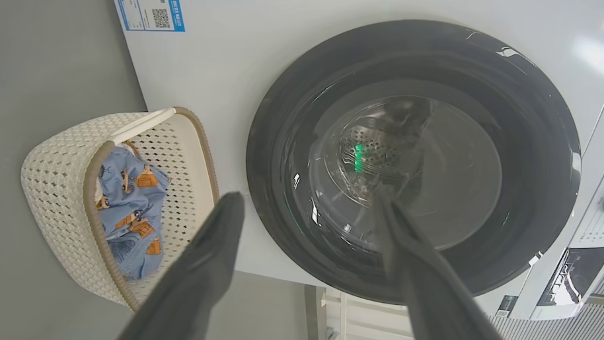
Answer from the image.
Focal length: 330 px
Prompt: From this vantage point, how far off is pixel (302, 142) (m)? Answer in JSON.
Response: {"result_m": 0.501}

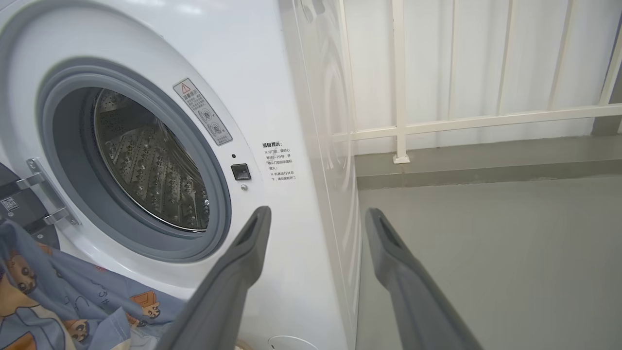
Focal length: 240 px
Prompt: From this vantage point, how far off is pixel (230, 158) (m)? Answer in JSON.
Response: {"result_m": 0.295}

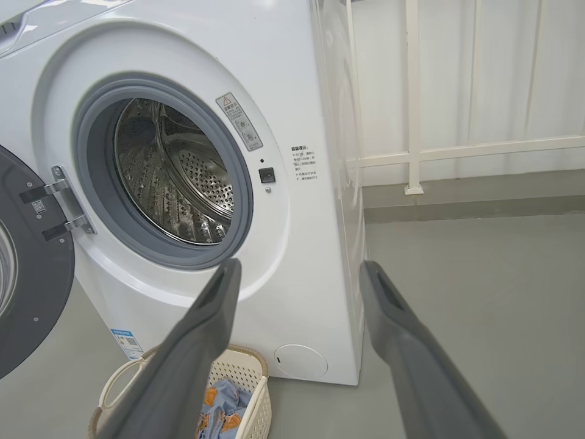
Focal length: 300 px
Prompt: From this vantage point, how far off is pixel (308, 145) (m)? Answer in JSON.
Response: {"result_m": 0.379}

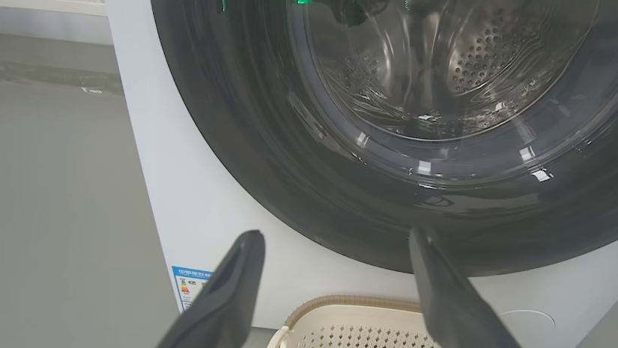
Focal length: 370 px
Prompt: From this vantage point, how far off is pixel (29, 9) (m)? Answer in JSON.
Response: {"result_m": 1.130}

